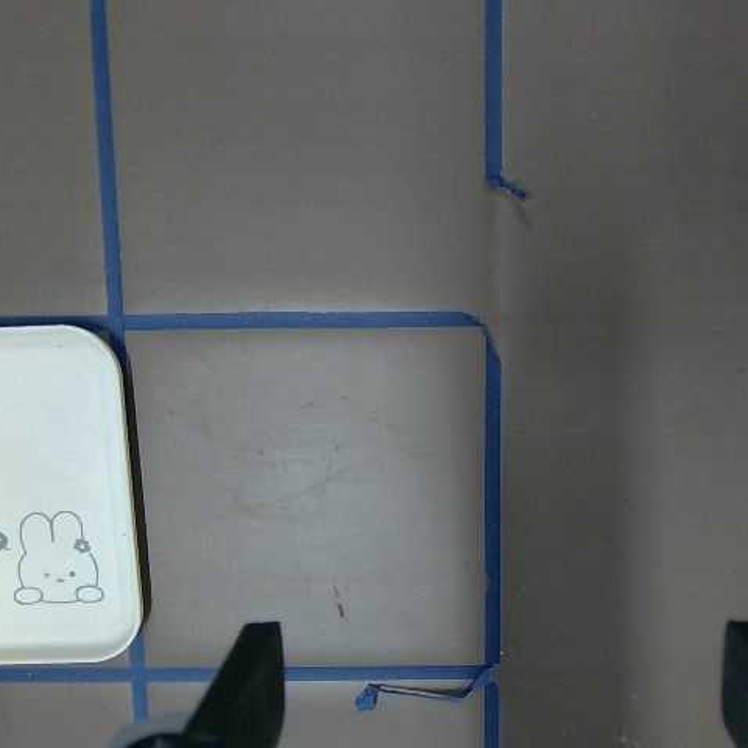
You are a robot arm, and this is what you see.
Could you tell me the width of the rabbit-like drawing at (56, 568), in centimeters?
About 5 centimeters
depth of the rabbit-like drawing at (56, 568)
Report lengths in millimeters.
About 480 millimeters
